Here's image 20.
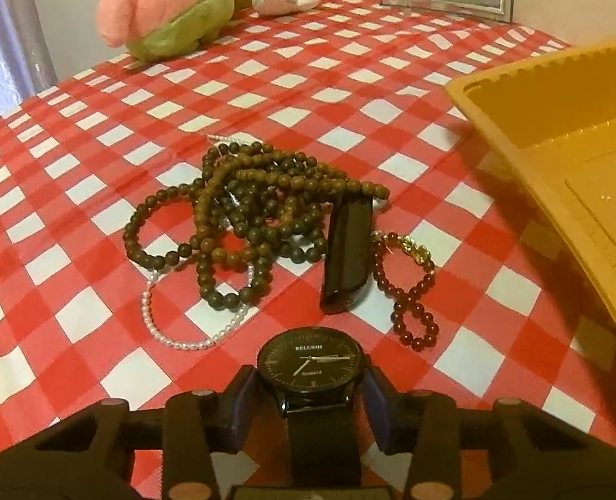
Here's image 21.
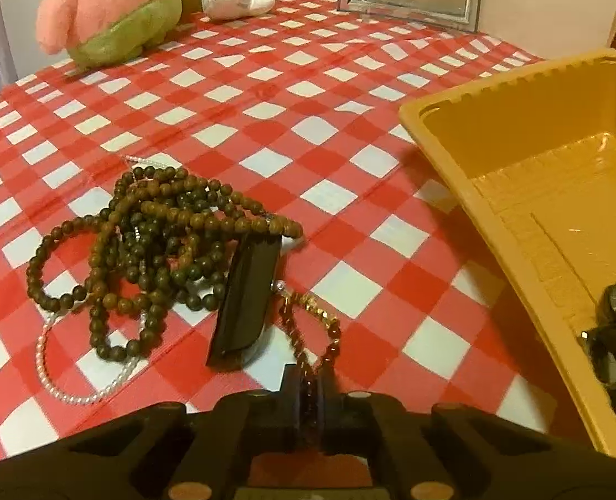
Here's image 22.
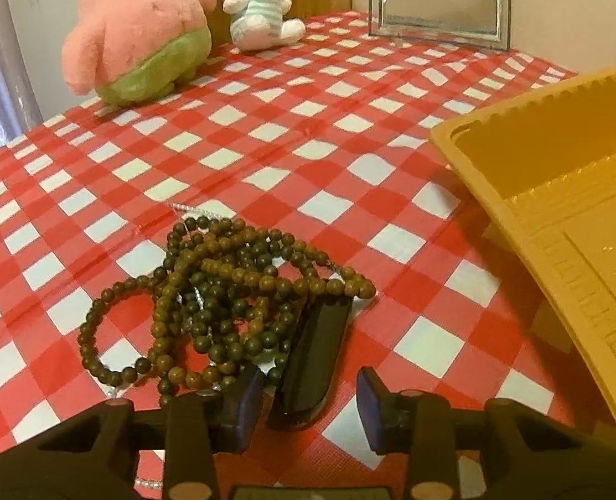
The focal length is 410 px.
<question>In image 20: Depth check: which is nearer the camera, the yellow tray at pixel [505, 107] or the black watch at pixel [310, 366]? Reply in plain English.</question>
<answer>the black watch</answer>
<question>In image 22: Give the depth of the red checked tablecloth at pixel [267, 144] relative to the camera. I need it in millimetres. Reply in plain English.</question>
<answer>About 337mm.</answer>
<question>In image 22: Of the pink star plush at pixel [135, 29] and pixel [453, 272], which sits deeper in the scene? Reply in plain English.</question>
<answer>That would be the pink star plush at pixel [135, 29].</answer>
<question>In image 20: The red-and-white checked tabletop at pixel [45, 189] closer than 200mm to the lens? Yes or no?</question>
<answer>no</answer>
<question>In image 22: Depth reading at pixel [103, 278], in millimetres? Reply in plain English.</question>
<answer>The depth is 228mm.</answer>
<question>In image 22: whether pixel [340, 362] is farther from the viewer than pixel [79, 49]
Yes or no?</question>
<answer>no</answer>
